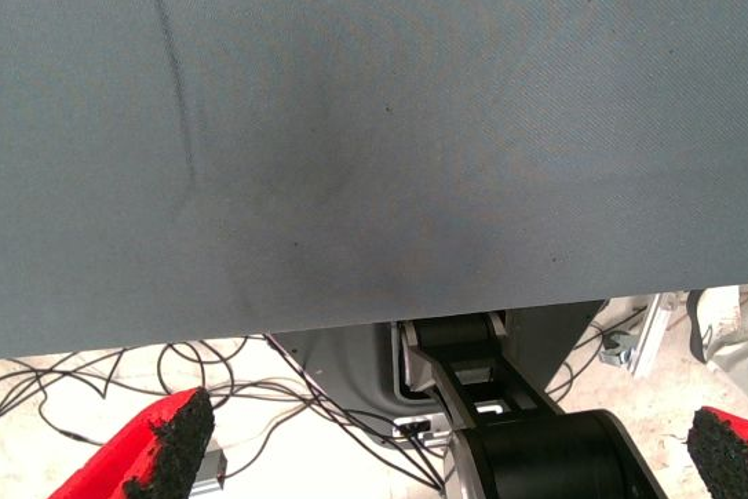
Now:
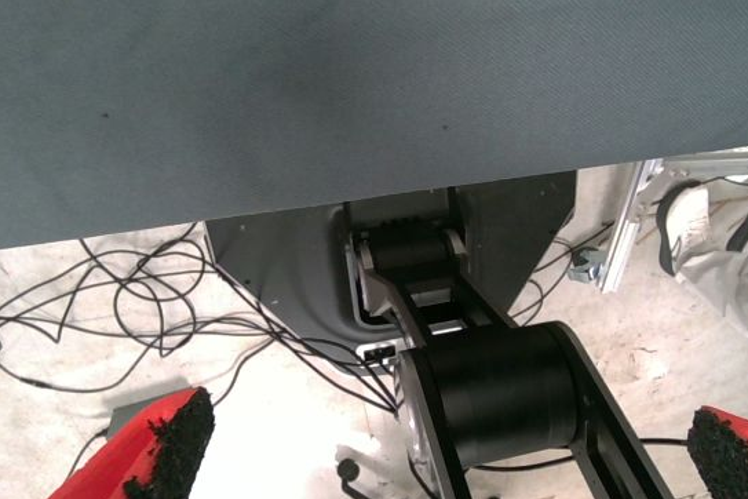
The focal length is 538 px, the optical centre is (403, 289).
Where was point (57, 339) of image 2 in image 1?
[103, 395]
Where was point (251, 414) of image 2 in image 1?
[277, 480]
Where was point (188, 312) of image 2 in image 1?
[227, 375]
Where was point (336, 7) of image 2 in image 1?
[482, 173]
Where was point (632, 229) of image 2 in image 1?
[664, 316]
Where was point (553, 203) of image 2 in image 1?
hidden
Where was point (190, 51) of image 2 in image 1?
[369, 202]
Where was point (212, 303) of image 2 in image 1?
[251, 368]
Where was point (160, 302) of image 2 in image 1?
[203, 364]
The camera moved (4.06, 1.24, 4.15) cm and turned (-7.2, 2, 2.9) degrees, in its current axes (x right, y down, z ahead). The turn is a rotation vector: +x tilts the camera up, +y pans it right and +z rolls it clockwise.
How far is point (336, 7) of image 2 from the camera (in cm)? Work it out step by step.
In image 1: (482, 173)
Lens distortion: small
Without the rotation = (482, 173) rotated by (7.2, -2, -2.9) degrees = (458, 97)
Shift in x = 458 - 336 = 122 px
Pixels from centre = 458 - 403 = 55 px
Depth = (focal length * move right - pixels from centre * move ahead) / shift = (538 * 4.06 - 55 * 4.15) / 122 = (2184.28 - 228.25) / 122 = 1956.03 / 122 = 16.0 cm
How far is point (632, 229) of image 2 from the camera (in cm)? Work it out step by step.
In image 1: (664, 316)
Lens distortion: small
Without the rotation = (664, 316) rotated by (7.2, -2, -2.9) degrees = (641, 236)
Shift in x = 641 - 632 = 9 px, too small to triangulate
Depth by eye ~ 121.7 cm
